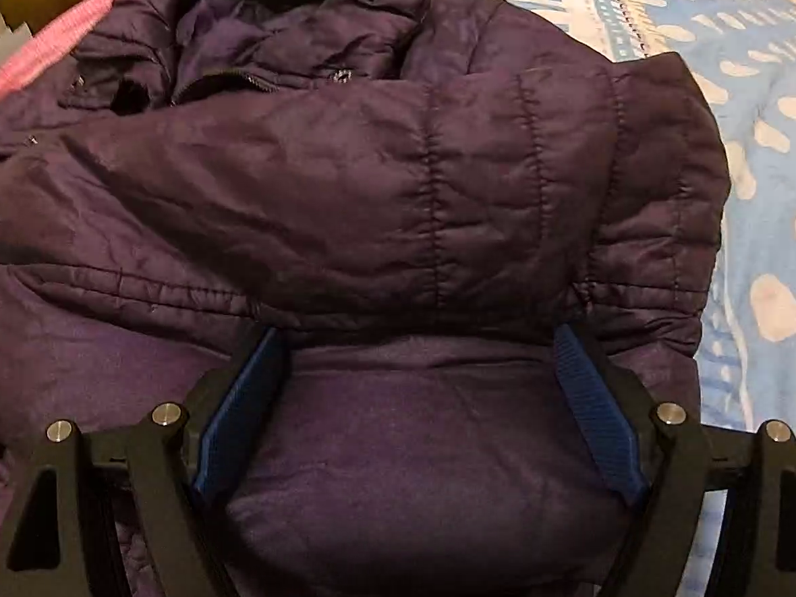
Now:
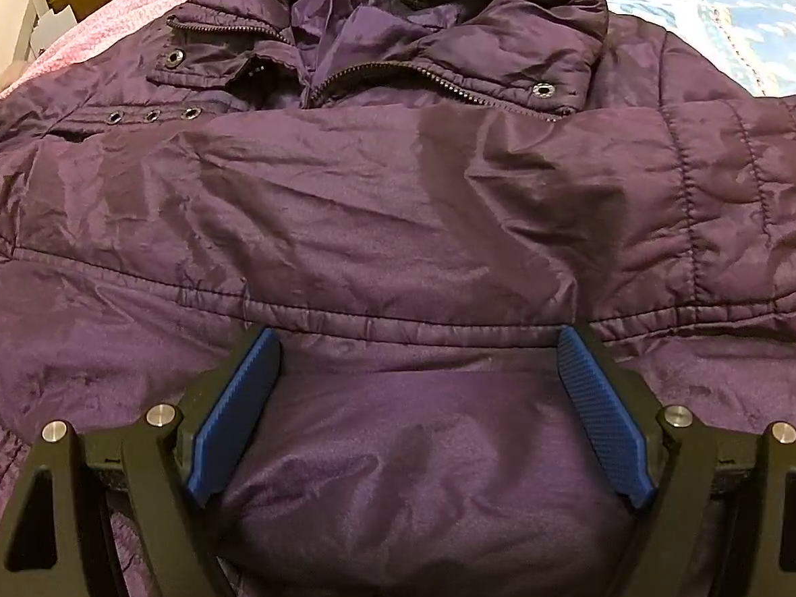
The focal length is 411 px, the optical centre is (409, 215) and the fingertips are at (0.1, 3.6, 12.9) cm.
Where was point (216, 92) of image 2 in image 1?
[105, 110]
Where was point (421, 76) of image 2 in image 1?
[243, 79]
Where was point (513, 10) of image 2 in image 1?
[336, 4]
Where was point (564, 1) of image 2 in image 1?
out of view
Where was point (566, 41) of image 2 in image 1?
[372, 26]
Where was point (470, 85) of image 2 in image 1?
[281, 81]
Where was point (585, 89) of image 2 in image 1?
[384, 69]
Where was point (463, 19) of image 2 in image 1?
[309, 18]
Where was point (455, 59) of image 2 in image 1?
[271, 59]
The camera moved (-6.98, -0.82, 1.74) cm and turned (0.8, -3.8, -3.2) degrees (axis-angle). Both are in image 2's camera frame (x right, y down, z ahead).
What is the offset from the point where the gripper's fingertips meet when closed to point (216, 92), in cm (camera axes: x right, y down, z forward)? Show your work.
Match in image 1: (105, 110)
Lens distortion: too large to triangulate
Depth ≈ 18.4 cm
Right of the camera ≈ -9.7 cm
Down from the camera ≈ -6.3 cm
From the fingertips = (right, down, depth) − fingertips = (-9.7, -6.3, 18.4) − (0.1, 3.6, 12.9) = (-9.8, -9.9, 5.5) cm
Between the fingers? no
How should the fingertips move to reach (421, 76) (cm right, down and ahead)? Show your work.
Match in image 1: (243, 79)
Lens distortion: too large to triangulate
Depth ≈ 17.0 cm
Right of the camera ≈ 0.5 cm
Down from the camera ≈ -6.0 cm
From the fingertips = (right, down, depth) − fingertips = (0.5, -6.0, 17.0) − (0.1, 3.6, 12.9) = (0.4, -9.6, 4.1) cm
Between the fingers? no
